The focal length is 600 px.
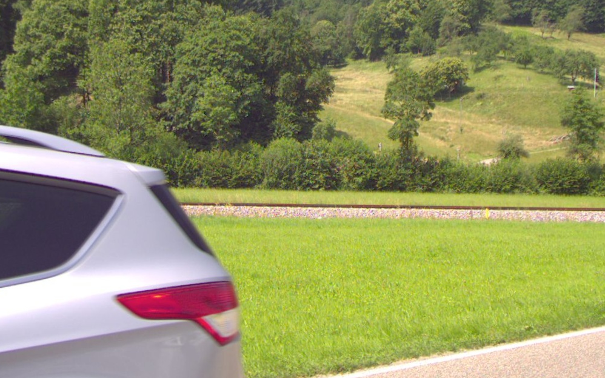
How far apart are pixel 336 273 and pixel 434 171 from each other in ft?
240

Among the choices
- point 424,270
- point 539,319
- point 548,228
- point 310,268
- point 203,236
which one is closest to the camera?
point 203,236

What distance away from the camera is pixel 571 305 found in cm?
900

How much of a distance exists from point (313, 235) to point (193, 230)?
0.49 meters

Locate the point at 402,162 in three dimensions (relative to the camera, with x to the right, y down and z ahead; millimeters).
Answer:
(11806, -3062, 73611)

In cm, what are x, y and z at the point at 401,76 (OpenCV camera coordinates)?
(1152, -1294, 7284)

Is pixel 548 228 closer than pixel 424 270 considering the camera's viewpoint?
No

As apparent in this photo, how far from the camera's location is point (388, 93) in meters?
72.5

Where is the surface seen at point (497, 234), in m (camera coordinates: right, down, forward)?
(6.98, 1.60, 22.50)

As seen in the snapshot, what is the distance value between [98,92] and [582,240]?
179 feet

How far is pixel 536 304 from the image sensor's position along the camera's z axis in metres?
9.15

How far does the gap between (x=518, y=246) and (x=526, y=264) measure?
371 centimetres

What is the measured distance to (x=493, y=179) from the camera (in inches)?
2869

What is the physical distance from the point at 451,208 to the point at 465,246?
19116mm

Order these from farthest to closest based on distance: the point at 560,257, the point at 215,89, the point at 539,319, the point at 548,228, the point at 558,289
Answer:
the point at 215,89
the point at 548,228
the point at 560,257
the point at 558,289
the point at 539,319

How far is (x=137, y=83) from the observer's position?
213 feet

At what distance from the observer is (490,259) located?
16.6 m

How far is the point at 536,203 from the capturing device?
40464 millimetres

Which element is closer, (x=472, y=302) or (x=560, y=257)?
(x=472, y=302)

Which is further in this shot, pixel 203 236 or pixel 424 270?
pixel 424 270

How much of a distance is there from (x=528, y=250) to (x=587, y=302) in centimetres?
992

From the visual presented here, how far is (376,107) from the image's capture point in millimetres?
73105

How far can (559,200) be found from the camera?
158ft
